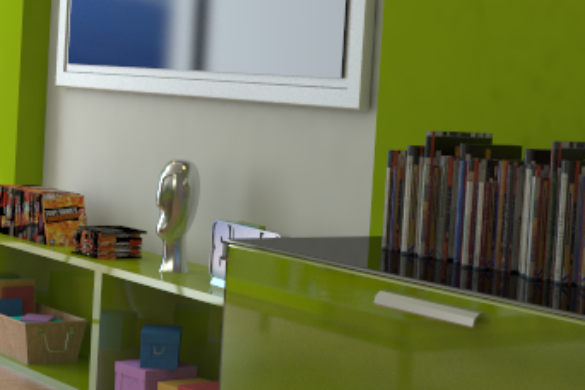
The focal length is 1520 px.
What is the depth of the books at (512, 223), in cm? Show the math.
Opposite edges: (518, 161), (508, 271)
Actual size ~ 19.9 cm
Size in pixels = sqrt((518 - 508)**2 + (271 - 161)**2) = 110 px
Depth = focal length * actual size / size in pixels = 1520 * 19.9 / 110 = 275.0 cm
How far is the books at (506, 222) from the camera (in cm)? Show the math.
Opposite edges: (512, 161), (504, 271)
Actual size ~ 19.9 cm
Size in pixels = sqrt((512 - 504)**2 + (271 - 161)**2) = 110 px
Depth = focal length * actual size / size in pixels = 1520 * 19.9 / 110 = 275.0 cm
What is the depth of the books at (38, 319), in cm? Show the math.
Opposite edges: (12, 319), (59, 319)
Actual size ~ 14.2 cm
Size in pixels = 59 - 12 = 47 px
Depth = focal length * actual size / size in pixels = 1520 * 14.2 / 47 = 459.2 cm
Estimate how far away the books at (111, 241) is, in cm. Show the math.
Opposite edges: (72, 241), (142, 241)
Actual size ~ 19.6 cm
Size in pixels = 142 - 72 = 70 px
Depth = focal length * actual size / size in pixels = 1520 * 19.6 / 70 = 425.6 cm
